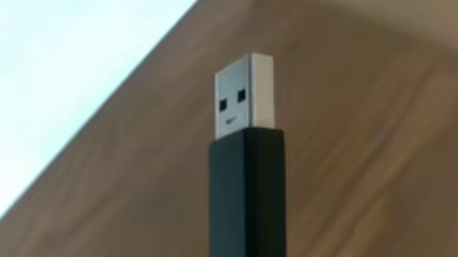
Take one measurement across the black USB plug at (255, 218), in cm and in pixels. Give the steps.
Actual span ≈ 1.3 cm
Opposite edges: (210, 218), (284, 218)
Span in pixels = 284 − 210 = 74 px
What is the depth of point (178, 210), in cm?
56.5
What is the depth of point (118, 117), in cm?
64.7
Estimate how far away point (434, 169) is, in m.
0.496
